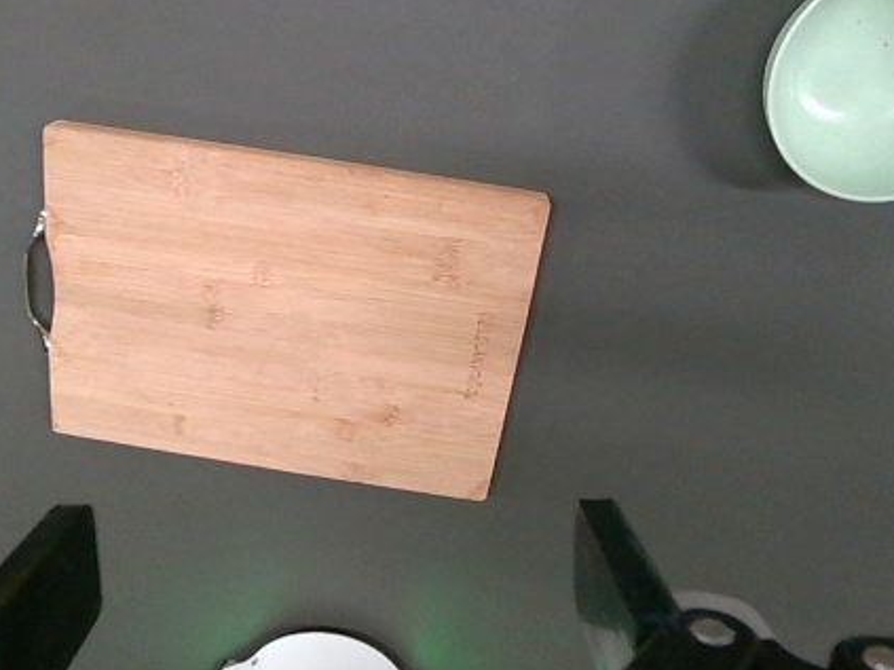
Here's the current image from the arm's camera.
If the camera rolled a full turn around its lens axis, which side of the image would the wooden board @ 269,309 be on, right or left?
left
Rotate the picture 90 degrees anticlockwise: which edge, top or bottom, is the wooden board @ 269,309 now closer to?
bottom
